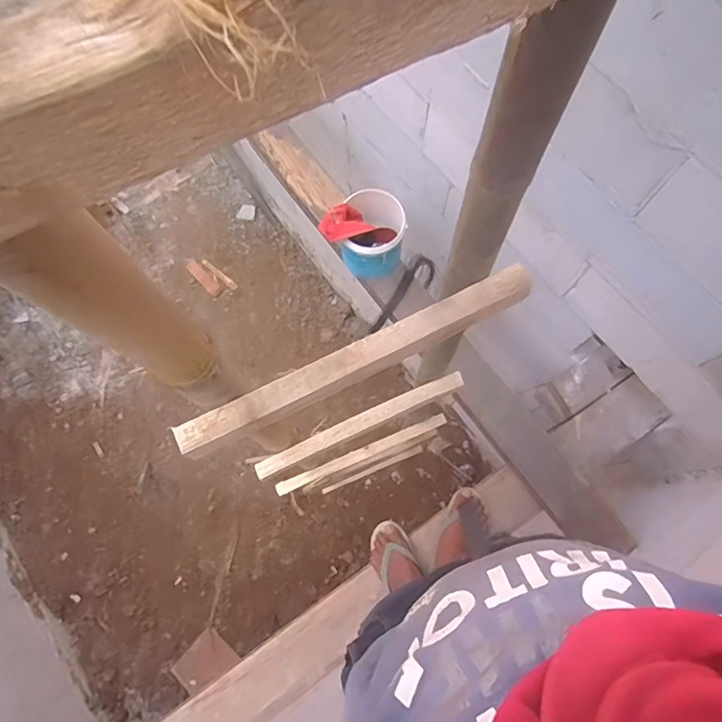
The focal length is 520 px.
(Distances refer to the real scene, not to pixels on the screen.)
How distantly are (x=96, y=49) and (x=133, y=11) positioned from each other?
1.6 centimetres

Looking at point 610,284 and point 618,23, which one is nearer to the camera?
point 618,23

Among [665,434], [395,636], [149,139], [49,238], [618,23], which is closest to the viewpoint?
[149,139]

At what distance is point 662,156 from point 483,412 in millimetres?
746

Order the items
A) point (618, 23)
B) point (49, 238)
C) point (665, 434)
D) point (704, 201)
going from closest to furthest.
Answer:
1. point (49, 238)
2. point (618, 23)
3. point (704, 201)
4. point (665, 434)

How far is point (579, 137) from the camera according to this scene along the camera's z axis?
3.496ft

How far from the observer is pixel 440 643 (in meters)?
0.339

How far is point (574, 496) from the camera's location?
1.346 m

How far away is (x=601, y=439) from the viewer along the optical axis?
1474 millimetres

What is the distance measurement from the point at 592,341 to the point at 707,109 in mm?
837

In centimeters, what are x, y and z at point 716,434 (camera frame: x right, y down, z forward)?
(85.7, 17.7, 125.8)

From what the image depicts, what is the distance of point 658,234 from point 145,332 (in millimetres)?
1037

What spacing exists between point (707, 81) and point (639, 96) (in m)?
0.120

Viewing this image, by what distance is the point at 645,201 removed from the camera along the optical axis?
40.74 inches

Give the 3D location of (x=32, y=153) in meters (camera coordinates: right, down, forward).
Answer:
(-0.105, -0.067, 0.167)

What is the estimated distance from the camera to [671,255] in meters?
1.060

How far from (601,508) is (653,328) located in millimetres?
470

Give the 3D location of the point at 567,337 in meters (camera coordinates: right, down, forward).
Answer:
(0.646, -0.075, 1.636)

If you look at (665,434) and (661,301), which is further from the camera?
(665,434)

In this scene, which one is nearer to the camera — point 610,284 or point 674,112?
point 674,112

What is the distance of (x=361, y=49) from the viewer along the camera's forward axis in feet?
0.630

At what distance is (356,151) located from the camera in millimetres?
2064

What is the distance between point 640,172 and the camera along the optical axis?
1003 millimetres
